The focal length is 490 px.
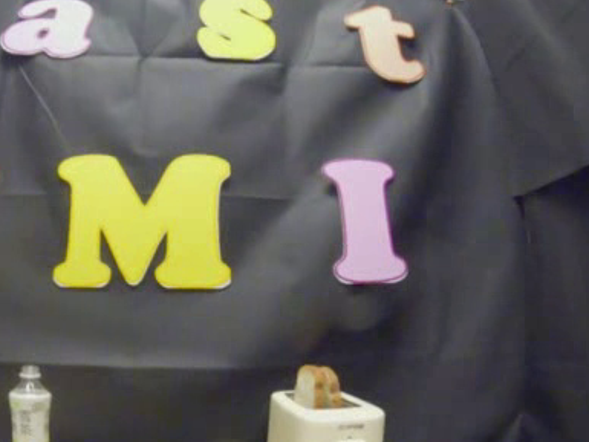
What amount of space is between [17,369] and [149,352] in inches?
10.03

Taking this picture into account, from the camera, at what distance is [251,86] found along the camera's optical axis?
3.520 ft

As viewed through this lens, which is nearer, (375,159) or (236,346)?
(236,346)

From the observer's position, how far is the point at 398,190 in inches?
42.72

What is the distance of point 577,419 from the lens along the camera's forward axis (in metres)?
0.808

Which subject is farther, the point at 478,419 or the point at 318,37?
the point at 318,37

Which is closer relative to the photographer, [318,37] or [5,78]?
[5,78]

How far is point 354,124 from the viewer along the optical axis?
112.1 centimetres

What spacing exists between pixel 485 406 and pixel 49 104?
121.3 cm

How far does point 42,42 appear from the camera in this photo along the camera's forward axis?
969 mm

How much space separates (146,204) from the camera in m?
0.936

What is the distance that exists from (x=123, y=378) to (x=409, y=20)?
4.144 ft

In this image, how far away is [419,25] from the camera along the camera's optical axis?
1265 mm

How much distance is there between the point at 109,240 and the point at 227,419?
1.485ft

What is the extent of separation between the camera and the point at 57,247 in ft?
2.822

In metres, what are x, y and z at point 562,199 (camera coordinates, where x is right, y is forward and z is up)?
(0.614, 0.994, 0.080)

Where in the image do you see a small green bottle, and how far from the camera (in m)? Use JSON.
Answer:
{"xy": [29, 424], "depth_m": 0.524}

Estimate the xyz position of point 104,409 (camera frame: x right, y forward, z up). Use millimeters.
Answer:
(-335, 784, -390)
